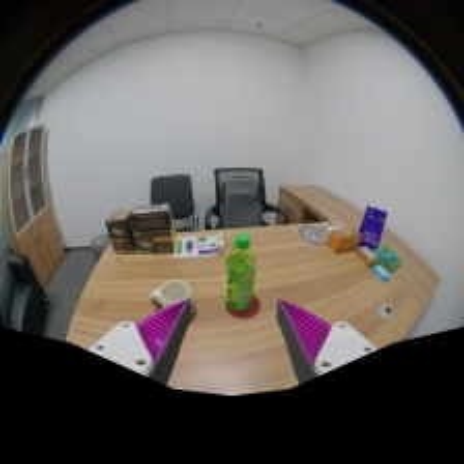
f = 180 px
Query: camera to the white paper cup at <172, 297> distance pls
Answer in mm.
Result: 415 mm, roughly.
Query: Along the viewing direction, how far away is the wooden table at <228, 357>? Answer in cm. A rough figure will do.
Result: Looks like 31 cm.
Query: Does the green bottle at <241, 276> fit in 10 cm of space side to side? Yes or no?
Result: Yes.
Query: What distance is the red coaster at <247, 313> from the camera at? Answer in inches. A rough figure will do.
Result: Approximately 16 in.
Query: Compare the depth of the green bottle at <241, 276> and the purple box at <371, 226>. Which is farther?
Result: The purple box sits farther back.
